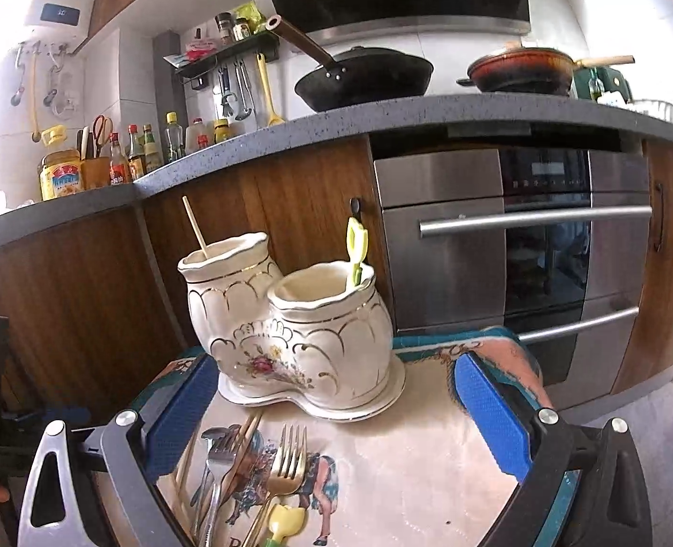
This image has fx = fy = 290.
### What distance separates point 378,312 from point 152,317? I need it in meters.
0.521 meters

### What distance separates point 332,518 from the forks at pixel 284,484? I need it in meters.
0.047 meters

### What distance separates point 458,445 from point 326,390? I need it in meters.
0.107 meters

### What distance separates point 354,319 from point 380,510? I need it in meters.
0.131 meters

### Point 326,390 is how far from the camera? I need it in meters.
0.199 meters

